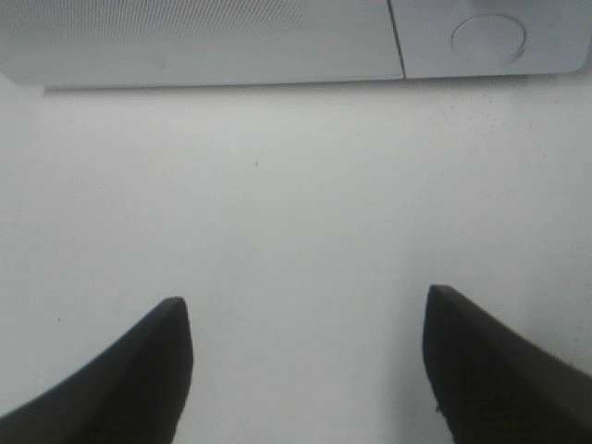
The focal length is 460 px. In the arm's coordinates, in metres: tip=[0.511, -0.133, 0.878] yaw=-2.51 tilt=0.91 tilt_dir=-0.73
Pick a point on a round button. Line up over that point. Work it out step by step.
Round button: at (487, 36)
Spot straight below the gripper: (353, 388)
Offset right in the image ≈ 0.082 m
Offset up in the image ≈ 0.149 m
Image right, in the arm's axes = (cos(yaw), sin(yaw)) = (cos(-2.51), sin(-2.51)) = (-0.807, -0.590)
Image up, in the arm's axes = (-sin(yaw), cos(yaw)) = (0.590, -0.807)
Move = offset right × image right + offset up × image up = 0.082 × (-0.807, -0.590) + 0.149 × (0.590, -0.807) = (0.022, -0.169) m
New position = tip + move = (0.511, -0.133) + (0.022, -0.169) = (0.533, -0.302) m
Distance to move = √(0.022² + (-0.169)²) = 0.170 m
Lined up to begin with (within 0.02 m)? 0.170 ≥ 0.02, so no
